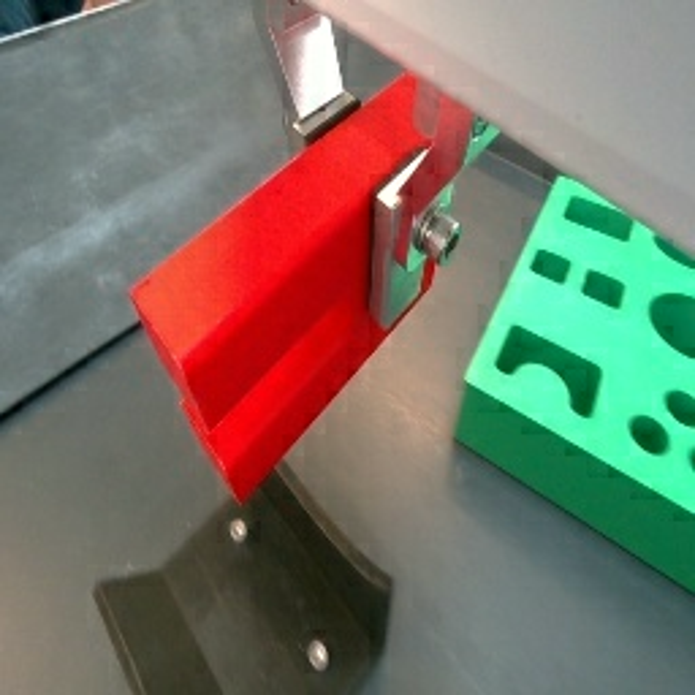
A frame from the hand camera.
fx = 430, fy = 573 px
| the point at (x=318, y=631) observed depth | 9.3 inches |
| direct distance the point at (x=318, y=631)–the point at (x=579, y=495) | 6.8 inches |
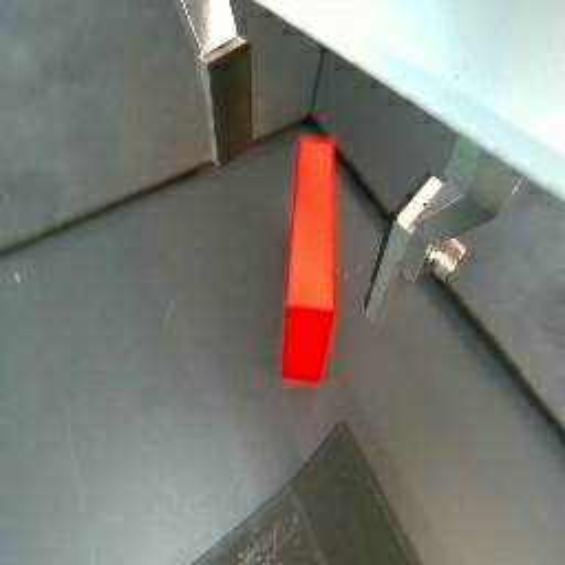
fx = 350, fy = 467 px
| the point at (x=345, y=228) observed depth | 10.9 inches |
| direct distance the point at (x=155, y=513)–the point at (x=347, y=126) | 10.4 inches |
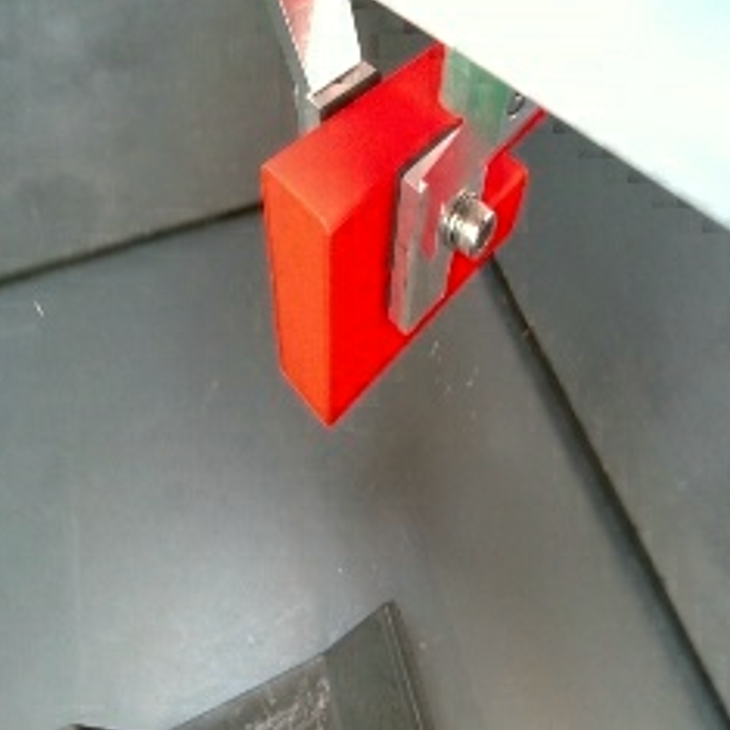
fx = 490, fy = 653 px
| the point at (x=234, y=716) observed depth | 7.6 inches |
| direct distance the point at (x=234, y=716)–the point at (x=181, y=231) | 8.4 inches |
